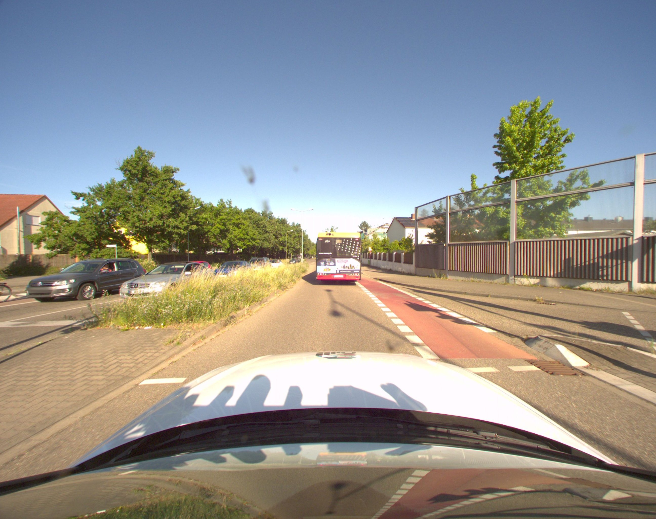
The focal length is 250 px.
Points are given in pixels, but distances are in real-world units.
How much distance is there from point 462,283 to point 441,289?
7.64ft

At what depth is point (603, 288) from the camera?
1025 centimetres

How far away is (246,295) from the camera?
7169mm

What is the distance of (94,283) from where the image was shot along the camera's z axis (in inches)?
405

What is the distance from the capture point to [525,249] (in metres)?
12.2

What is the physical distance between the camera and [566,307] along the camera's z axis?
316 inches

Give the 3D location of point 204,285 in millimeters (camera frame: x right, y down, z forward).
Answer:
(-3723, 784, 7130)

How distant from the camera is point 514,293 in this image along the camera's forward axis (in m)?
10.1

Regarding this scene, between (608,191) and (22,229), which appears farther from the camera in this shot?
(22,229)

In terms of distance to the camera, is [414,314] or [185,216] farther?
[185,216]

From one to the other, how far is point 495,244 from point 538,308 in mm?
6537

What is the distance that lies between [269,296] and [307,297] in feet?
5.01

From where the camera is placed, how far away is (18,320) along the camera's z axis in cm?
665

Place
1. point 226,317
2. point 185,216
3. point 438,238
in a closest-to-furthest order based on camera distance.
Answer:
point 226,317 < point 438,238 < point 185,216

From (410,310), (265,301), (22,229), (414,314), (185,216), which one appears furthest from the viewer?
(22,229)

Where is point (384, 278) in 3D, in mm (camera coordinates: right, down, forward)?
(3805, 1504, 18186)

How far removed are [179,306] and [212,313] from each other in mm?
753

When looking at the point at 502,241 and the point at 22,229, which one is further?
the point at 22,229

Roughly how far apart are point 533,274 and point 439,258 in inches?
219

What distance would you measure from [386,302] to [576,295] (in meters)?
7.52

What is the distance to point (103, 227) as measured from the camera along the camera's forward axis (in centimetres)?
2549

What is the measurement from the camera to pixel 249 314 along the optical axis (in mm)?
6992

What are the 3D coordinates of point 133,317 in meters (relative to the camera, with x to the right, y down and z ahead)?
(-4.22, 1.25, 5.20)
